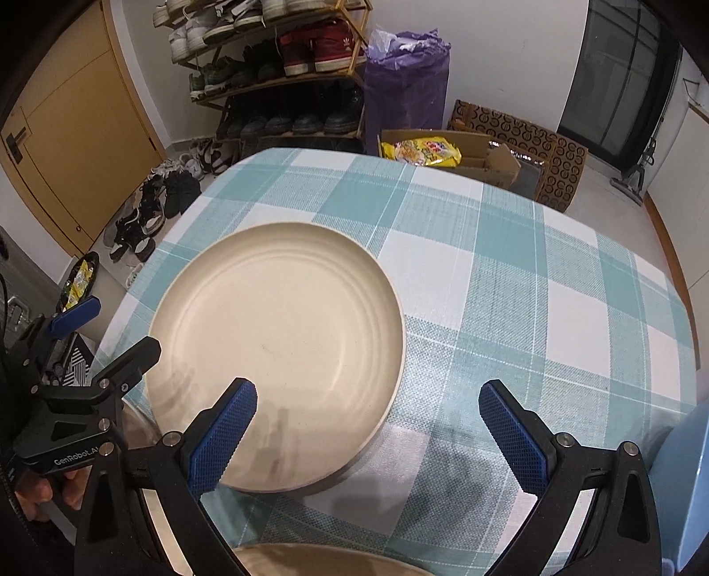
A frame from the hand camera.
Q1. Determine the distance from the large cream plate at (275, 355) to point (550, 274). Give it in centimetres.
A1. The distance is about 23.6 centimetres.

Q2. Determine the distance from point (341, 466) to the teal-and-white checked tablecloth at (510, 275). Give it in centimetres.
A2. The distance is about 18.9 centimetres.

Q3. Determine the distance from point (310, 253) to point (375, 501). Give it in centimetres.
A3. The distance is about 18.0 centimetres.

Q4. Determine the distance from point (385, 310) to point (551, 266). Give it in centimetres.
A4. The distance is about 16.5 centimetres.

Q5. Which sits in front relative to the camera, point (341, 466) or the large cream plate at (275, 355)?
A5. It's point (341, 466).

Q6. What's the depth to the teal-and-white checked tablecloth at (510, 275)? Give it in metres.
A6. I'd say 0.204 metres.

